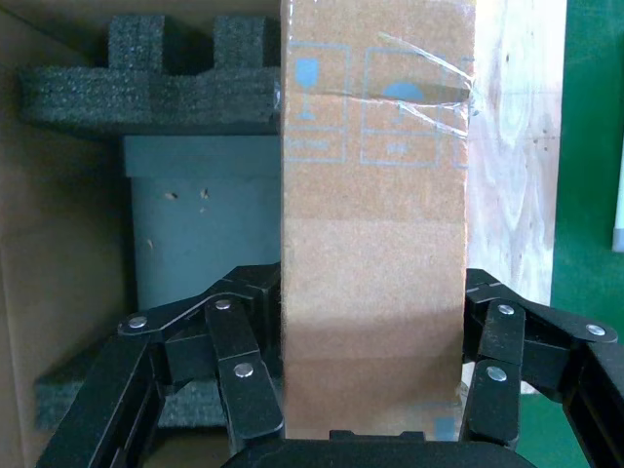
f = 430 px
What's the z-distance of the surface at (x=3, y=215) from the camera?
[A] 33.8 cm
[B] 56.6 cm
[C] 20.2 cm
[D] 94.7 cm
[A]
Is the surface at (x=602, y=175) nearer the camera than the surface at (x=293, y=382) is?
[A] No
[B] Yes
[A]
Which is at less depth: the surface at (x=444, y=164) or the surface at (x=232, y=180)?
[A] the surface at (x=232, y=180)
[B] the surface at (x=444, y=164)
[B]
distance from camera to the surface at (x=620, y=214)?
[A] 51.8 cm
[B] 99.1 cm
[B]
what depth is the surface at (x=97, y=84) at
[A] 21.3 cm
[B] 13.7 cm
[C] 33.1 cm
[C]
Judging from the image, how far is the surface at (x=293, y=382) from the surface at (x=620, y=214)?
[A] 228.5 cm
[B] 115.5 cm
[B]
